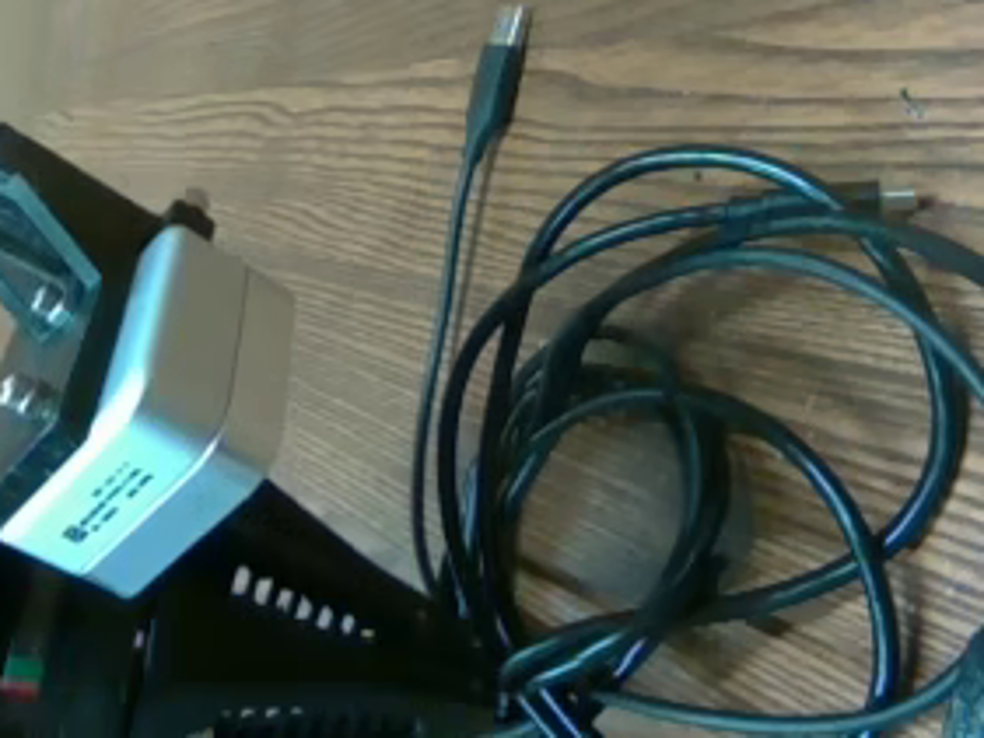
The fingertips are 0.150 m off the table.
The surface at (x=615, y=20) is 0.000 m above the table.
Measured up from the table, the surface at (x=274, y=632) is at 0.107 m.
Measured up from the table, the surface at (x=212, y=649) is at 0.120 m.
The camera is 0.202 m above the table.
